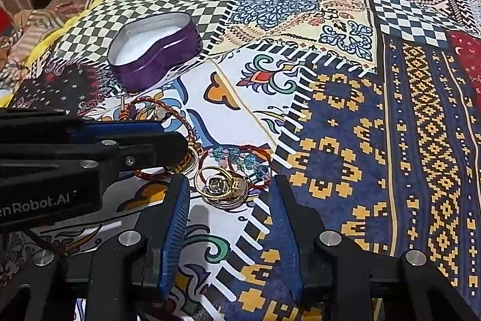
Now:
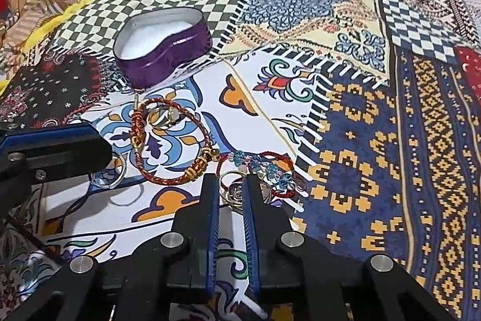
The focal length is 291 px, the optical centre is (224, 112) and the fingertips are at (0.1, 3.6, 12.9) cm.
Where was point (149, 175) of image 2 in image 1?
[137, 171]
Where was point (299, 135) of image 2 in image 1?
[280, 125]
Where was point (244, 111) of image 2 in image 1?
[227, 106]
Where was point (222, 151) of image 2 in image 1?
[204, 145]
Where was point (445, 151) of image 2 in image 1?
[436, 134]
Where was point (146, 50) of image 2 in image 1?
[138, 55]
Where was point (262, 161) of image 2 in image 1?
[241, 152]
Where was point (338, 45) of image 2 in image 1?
[323, 37]
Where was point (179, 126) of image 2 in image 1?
[166, 124]
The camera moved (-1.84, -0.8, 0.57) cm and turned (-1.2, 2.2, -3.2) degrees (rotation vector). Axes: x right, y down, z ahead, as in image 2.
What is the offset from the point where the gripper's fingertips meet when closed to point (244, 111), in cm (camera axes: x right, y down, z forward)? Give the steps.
In image 1: (227, 106)
Lens distortion: small
With the camera's turn undone = (227, 106) rotated by (1.2, -2.2, 3.2) degrees = (216, 100)
Shift in x = 216 − 244 = -28 px
Pixels from centre = 216 − 224 = -8 px
Depth = (focal length × move right − pixels from centre × move ahead) / shift = (291 × (-1.84) − (-8) × 0.57) / (-28) = (-535.44 − (-4.56)) / (-28) = -530.88 / (-28) = 19.0 cm
Right of the camera = (x − centre x) × depth / focal length = (244 − 224) × 19.0 / 291 = 1.3 cm
Down from the camera = (y − centre y) × depth / focal length = (111 − 112) × 19.0 / 291 = -0.1 cm
From the fingertips = (right, down, depth) − fingertips = (1.3, -0.1, 19.0) − (0.1, 3.6, 12.9) = (1.2, -3.7, 6.1) cm
Between the fingers? no
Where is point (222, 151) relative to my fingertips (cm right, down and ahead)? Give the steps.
In image 1: (204, 145)
Lens distortion: small
With the camera's turn undone = (204, 145) rotated by (1.2, -2.2, 3.2) degrees = (191, 137)
Shift in x = 191 − 222 = -31 px
Pixels from centre = 191 − 224 = -33 px
Depth = (focal length × move right − pixels from centre × move ahead) / shift = (291 × (-1.84) − (-33) × 0.57) / (-31) = (-535.44 − (-18.81)) / (-31) = -516.63 / (-31) = 16.7 cm
Right of the camera = (x − centre x) × depth / focal length = (222 − 224) × 16.7 / 291 = -0.1 cm
Down from the camera = (y − centre y) × depth / focal length = (151 − 112) × 16.7 / 291 = 2.2 cm
From the fingertips = (right, down, depth) − fingertips = (-0.1, 2.2, 16.7) − (0.1, 3.6, 12.9) = (-0.2, -1.4, 3.8) cm
Between the fingers? no
